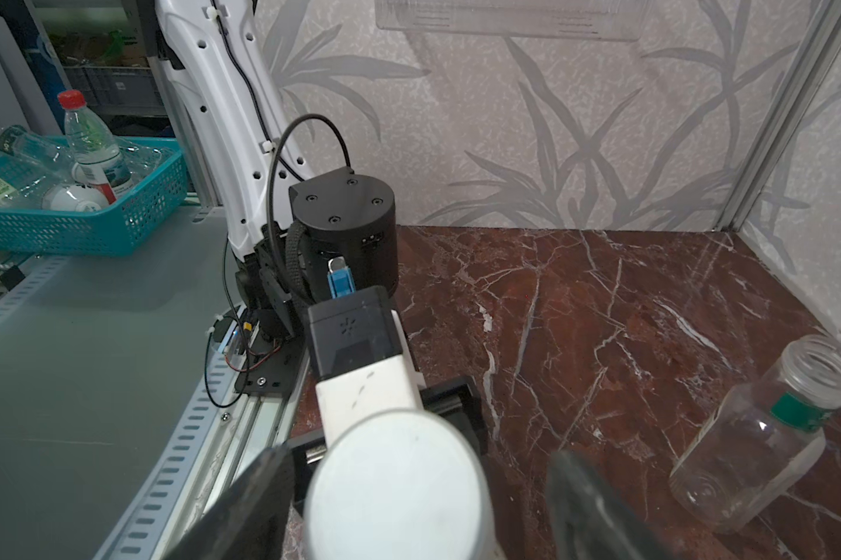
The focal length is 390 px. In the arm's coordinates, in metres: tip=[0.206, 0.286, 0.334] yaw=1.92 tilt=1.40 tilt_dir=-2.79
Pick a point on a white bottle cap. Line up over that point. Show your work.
White bottle cap: pixel (396, 500)
Where the gripper would land: (419, 465)
Error right in the image ≈ -0.004 m
Error up in the image ≈ -0.011 m
Image right, in the arm's axes = (cos(yaw), sin(yaw)) = (cos(1.92), sin(1.92)) = (-0.342, 0.940)
Image up, in the arm's axes = (-sin(yaw), cos(yaw)) = (-0.940, -0.342)
Move = error right × image right + error up × image up = -0.004 × (-0.342, 0.940) + (-0.011) × (-0.940, -0.342) = (0.012, 0.000) m
Target = tip + move = (0.206, 0.286) + (0.012, 0.000) = (0.218, 0.286) m
Distance to move = √(0.012² + 0.000²) = 0.012 m
Lined up to begin with (within 0.02 m)? 0.012 < 0.02, so yes
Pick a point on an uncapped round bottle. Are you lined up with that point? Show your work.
Uncapped round bottle: pixel (761, 444)
Where the gripper would land: (419, 465)
Error right in the image ≈ 0.266 m
Error up in the image ≈ 0.114 m
Image right, in the arm's axes = (cos(yaw), sin(yaw)) = (cos(1.92), sin(1.92)) = (-0.342, 0.940)
Image up, in the arm's axes = (-sin(yaw), cos(yaw)) = (-0.940, -0.342)
Move = error right × image right + error up × image up = 0.266 × (-0.342, 0.940) + 0.114 × (-0.940, -0.342) = (-0.198, 0.211) m
Target = tip + move = (0.206, 0.286) + (-0.198, 0.211) = (0.008, 0.497) m
Distance to move = √((-0.198)² + 0.211²) = 0.289 m
Lined up (within 0.02 m)? 0.289 ≥ 0.02, so no
